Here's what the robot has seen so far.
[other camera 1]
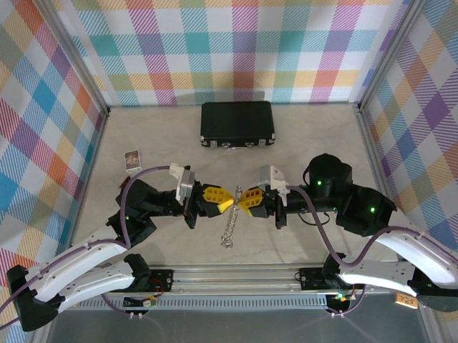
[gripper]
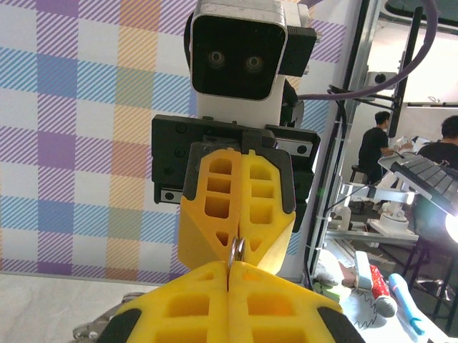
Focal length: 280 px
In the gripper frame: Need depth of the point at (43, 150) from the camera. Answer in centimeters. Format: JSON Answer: {"value_cm": 68.7}
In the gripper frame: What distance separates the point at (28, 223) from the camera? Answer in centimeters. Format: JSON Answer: {"value_cm": 72.7}
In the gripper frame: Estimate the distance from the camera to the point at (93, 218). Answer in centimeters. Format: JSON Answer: {"value_cm": 73.7}
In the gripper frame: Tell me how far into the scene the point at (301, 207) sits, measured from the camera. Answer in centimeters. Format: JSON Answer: {"value_cm": 18.1}
